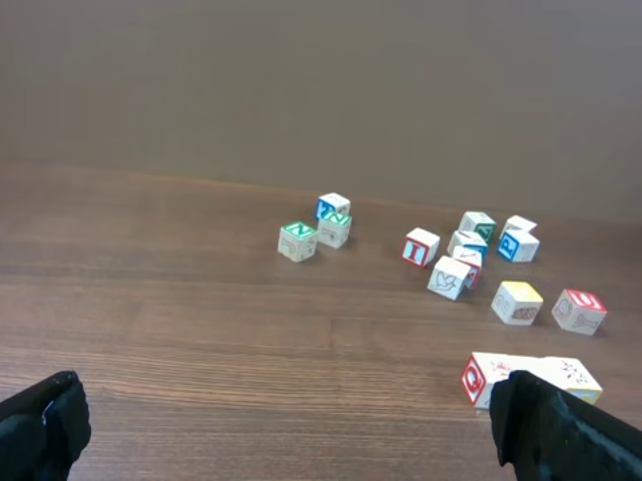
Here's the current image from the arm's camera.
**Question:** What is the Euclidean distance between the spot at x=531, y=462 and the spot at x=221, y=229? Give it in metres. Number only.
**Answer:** 0.438

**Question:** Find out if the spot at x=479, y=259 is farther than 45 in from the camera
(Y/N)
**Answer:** N

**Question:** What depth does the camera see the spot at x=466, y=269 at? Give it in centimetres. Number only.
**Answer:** 44.4

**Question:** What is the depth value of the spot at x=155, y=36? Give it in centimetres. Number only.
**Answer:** 51.4

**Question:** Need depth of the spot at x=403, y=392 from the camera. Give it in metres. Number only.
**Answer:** 0.330

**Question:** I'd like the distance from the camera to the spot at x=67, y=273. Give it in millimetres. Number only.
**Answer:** 380

